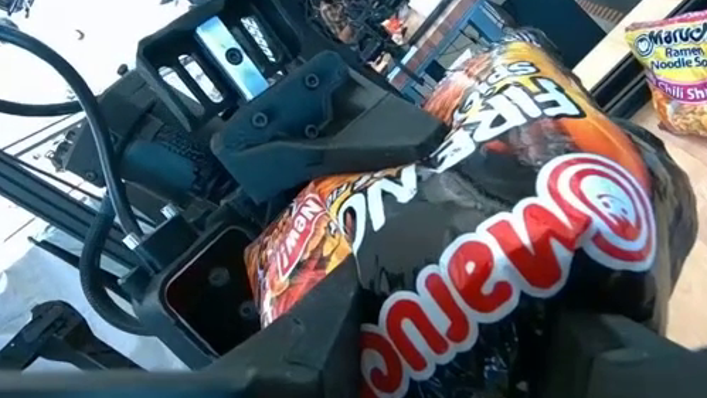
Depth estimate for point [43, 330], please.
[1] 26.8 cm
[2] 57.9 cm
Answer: [2] 57.9 cm
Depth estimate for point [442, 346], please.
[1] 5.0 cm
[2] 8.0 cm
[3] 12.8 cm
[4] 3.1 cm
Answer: [2] 8.0 cm
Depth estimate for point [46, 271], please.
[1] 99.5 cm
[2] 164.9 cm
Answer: [2] 164.9 cm
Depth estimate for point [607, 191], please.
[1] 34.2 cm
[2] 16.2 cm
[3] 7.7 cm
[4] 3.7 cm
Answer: [3] 7.7 cm
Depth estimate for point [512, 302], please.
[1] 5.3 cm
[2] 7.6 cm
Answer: [2] 7.6 cm
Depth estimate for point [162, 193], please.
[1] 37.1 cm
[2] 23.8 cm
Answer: [2] 23.8 cm
